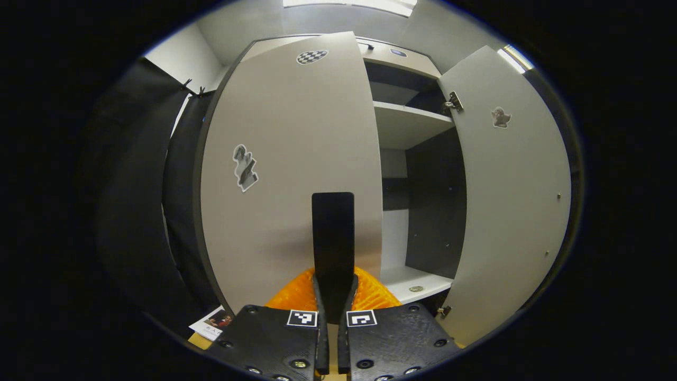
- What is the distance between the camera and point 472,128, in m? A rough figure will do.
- 0.22 m
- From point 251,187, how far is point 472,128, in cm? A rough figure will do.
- 39 cm
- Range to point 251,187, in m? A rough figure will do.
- 0.19 m
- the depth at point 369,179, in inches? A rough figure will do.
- 8 in
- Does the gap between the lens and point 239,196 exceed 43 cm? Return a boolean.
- False
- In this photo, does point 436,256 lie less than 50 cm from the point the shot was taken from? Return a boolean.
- True
